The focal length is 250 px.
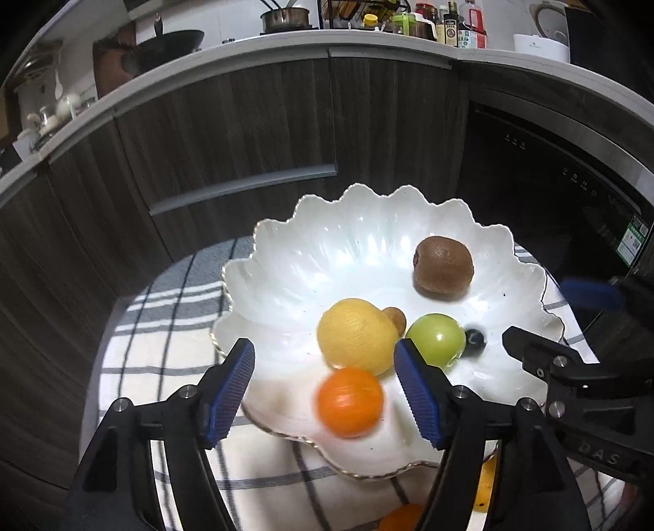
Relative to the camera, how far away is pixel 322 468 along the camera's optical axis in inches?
5.57

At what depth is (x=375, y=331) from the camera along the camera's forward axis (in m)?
0.160

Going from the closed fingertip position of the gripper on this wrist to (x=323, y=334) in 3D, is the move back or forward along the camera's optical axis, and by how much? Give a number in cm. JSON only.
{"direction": "forward", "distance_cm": 3.3}

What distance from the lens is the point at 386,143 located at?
61.1cm

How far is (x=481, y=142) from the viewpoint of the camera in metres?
0.512

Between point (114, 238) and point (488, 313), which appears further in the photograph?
point (114, 238)

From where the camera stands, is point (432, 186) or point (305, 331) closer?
point (305, 331)

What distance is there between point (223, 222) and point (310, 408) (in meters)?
0.665

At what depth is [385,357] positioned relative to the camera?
0.524 feet

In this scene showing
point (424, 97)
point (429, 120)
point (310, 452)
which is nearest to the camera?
point (310, 452)

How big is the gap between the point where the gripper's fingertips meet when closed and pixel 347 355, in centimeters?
3.3

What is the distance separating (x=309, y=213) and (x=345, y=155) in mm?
457

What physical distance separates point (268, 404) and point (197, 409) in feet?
0.249

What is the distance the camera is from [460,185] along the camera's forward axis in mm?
677

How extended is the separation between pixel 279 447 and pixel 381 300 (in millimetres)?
162

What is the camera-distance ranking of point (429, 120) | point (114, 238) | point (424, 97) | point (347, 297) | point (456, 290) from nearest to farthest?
point (456, 290) < point (347, 297) < point (424, 97) < point (429, 120) < point (114, 238)

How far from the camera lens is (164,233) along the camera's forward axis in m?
0.672

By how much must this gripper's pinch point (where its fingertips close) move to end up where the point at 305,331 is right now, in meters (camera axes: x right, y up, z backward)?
(-0.017, -0.012, -0.089)

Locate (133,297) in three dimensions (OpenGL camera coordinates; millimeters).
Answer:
(-791, -80, -819)

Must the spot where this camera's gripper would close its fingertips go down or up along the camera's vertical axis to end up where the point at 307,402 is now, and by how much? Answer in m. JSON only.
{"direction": "down", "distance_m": 0.053}

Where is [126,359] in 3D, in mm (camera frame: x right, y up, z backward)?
(-219, -90, -204)

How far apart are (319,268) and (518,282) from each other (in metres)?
0.204

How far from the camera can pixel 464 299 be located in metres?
0.226

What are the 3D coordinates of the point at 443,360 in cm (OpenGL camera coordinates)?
(8.5, -5.8, -15.8)

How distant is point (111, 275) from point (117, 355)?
784 mm

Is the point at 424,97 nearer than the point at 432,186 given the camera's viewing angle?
Yes

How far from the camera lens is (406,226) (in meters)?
0.271
